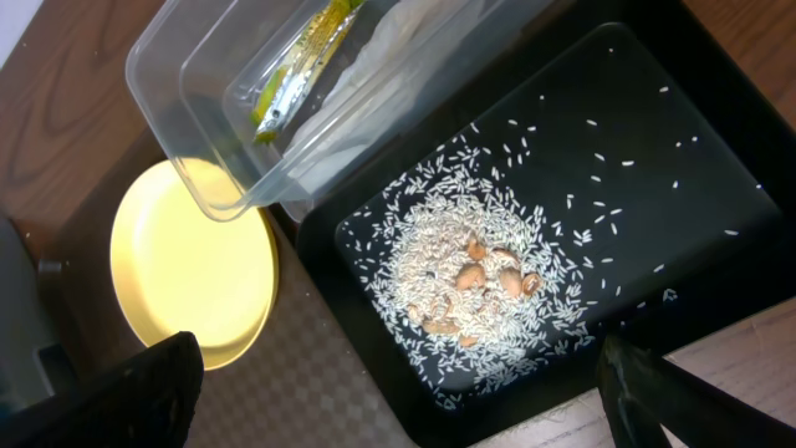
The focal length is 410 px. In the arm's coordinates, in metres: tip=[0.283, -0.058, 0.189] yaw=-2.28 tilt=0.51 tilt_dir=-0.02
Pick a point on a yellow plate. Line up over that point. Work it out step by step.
Yellow plate: pixel (192, 263)
Spot straight below the gripper: (491, 262)
Offset right in the image ≈ -0.269 m
Offset up in the image ≈ -0.016 m
Image right, in the arm's axes = (cos(yaw), sin(yaw)) = (cos(-2.28), sin(-2.28)) = (-0.651, -0.759)
Image up, in the arm's axes = (-sin(yaw), cos(yaw)) = (0.759, -0.651)
Move = offset right × image right + offset up × image up = -0.269 × (-0.651, -0.759) + (-0.016) × (0.759, -0.651) = (0.163, 0.215) m
Target = tip + move = (0.283, -0.058) + (0.163, 0.215) = (0.446, 0.157) m
Distance to move = √(0.163² + 0.215²) = 0.270 m
Lined up to begin with (within 0.02 m)? 0.270 ≥ 0.02, so no
